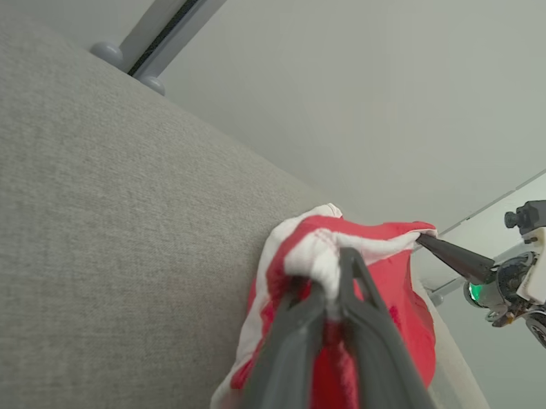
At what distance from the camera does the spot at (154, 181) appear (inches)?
around 8.7 in
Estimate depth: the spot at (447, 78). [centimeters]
around 68.5 cm
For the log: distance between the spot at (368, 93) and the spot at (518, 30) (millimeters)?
around 336 mm
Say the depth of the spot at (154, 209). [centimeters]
around 20.3 cm
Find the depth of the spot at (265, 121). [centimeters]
around 67.6 cm
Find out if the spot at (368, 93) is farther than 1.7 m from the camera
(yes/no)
no
